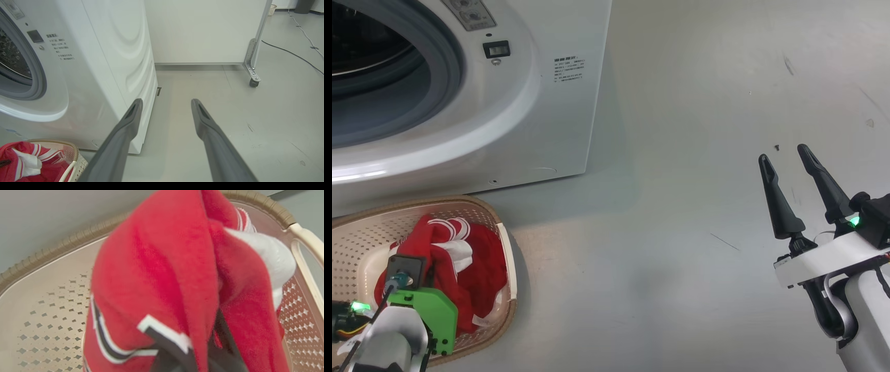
Give me the depth of the basket @ x=33, y=334. [centimetres] No need to be exact. Leave out the unit.
28
how far the basket @ x=33, y=334 from the spot at x=287, y=221
[centimetres] No need to be exact. Leave out the unit.
25
Which has the larger distance to the camera, the spot at x=90, y=204 or the spot at x=319, y=214?
spot at x=319, y=214
the depth at the spot at x=290, y=202? [centimetres] No need to be exact. Leave out the unit.
37
Estimate the distance between the camera and the spot at x=27, y=253. [centimetres] No need to be exact. Leave out the unit.
29
Is the spot at x=287, y=221 more in the foreground than the spot at x=285, y=199?
Yes.
